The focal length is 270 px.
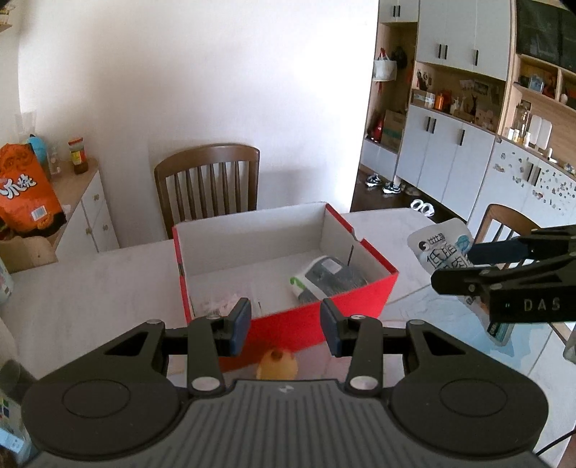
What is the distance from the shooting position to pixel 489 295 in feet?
0.37

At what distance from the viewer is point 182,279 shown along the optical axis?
0.31m

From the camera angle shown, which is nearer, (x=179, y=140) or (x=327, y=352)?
(x=327, y=352)

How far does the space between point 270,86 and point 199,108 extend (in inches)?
12.23

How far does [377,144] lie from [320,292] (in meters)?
2.78

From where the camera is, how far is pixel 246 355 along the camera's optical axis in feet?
1.01

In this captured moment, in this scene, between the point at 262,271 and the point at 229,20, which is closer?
the point at 262,271

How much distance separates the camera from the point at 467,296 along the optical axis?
5.45 inches

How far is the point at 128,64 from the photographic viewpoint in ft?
2.36

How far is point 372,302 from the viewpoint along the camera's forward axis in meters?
0.35

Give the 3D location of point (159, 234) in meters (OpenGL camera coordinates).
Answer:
(-0.591, 0.028, -1.176)

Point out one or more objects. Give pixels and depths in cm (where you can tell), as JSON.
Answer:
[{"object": "wooden chair", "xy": [208, 187], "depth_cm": 111.3}, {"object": "red cardboard box", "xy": [360, 298], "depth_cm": 33.3}, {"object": "clear wrapper", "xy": [219, 304]}, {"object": "grey-and-white packet", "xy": [325, 277], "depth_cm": 41.7}]

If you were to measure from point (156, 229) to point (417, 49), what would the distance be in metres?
2.66

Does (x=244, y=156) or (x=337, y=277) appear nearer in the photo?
(x=337, y=277)

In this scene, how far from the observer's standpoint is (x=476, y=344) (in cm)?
35.8

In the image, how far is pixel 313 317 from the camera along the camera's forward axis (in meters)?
0.31

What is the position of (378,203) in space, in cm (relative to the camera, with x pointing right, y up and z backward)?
(90.3, 35.5, -248.3)

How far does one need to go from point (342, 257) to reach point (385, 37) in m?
3.14
